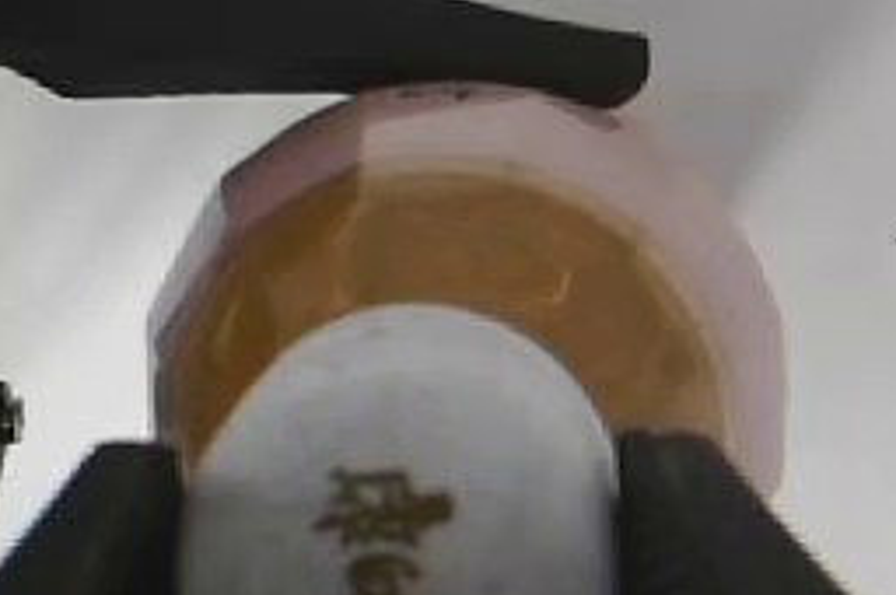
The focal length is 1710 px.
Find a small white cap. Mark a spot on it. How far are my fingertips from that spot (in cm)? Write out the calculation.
Where the fingertips would meet: pixel (404, 567), depth ≈ 12.1 cm
Small white cap: pixel (400, 502), depth ≈ 10.9 cm
Ahead = object depth − fingertip depth = 10.9 − 12.1 = -1.2 cm
Right of the fingertips ≈ 0.0 cm
Down from the fingertips ≈ -0.7 cm
Straight-line distance = √(ahead² + right² + down²) = √((-1.2)² + 0.0² + (-0.7)²) = 1.4 cm
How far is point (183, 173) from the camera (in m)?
0.335
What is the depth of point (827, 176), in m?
0.323
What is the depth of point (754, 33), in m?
0.322
